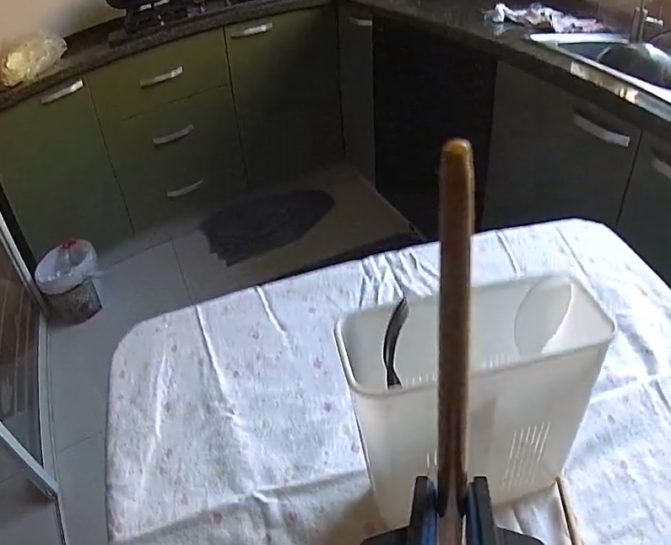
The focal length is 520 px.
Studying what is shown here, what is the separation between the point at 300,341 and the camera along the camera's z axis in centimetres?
48.9

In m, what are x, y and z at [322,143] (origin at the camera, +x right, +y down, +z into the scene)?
(-0.063, -0.510, 2.025)

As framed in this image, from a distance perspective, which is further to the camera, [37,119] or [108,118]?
[108,118]

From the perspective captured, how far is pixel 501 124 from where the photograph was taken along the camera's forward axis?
1095mm

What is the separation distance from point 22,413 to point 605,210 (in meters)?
1.480

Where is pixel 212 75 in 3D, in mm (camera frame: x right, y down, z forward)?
(-444, -682, 1674)

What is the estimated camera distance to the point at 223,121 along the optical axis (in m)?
1.792

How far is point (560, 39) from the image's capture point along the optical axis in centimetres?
102.3

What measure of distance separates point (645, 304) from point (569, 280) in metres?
0.267

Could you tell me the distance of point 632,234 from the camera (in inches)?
32.43

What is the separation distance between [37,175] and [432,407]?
177.3 cm

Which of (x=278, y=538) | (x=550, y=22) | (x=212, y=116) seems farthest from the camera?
(x=212, y=116)

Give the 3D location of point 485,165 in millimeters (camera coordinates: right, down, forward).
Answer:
(354, -269, 1218)

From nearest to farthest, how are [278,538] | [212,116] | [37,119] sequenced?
[278,538]
[37,119]
[212,116]

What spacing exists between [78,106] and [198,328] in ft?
4.535

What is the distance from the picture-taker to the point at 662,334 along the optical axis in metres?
0.439

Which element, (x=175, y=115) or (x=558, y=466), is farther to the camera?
(x=175, y=115)

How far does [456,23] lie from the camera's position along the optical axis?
1.160 metres

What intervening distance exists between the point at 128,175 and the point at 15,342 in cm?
69.6

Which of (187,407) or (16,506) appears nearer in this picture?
(187,407)

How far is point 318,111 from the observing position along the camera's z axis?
1.928 m

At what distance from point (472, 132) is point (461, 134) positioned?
0.049 metres

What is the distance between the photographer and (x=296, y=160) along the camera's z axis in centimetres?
202.2
